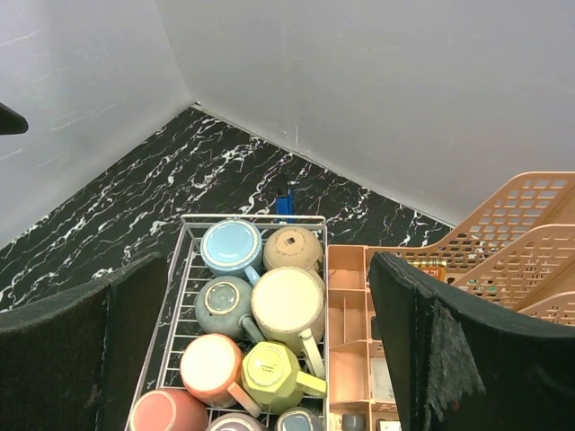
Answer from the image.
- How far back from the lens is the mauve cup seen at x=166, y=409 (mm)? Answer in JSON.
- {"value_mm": 428}
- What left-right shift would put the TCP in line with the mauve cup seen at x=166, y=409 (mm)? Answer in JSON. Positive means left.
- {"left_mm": 140}
